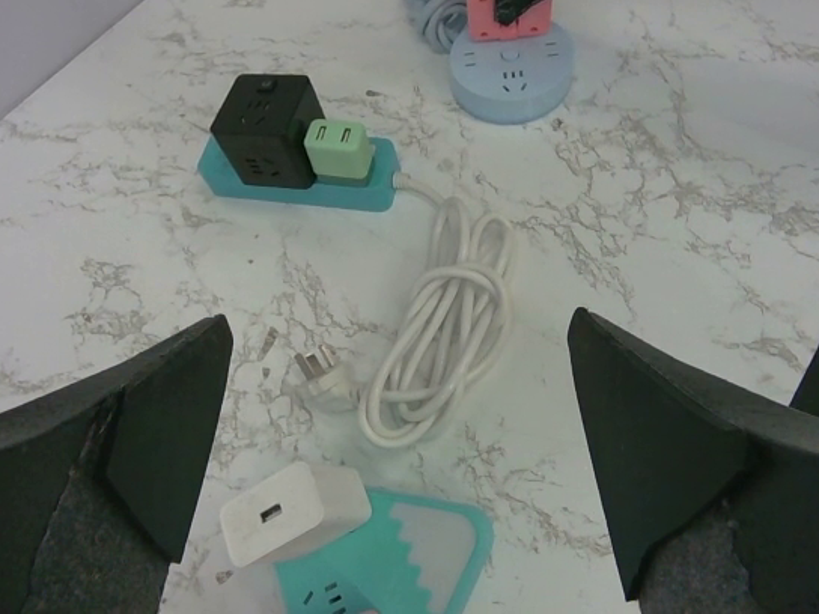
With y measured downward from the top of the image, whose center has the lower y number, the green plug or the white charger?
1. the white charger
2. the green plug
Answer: 2. the green plug
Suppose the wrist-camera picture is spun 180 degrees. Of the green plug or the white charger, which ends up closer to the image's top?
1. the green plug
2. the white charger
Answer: 2. the white charger
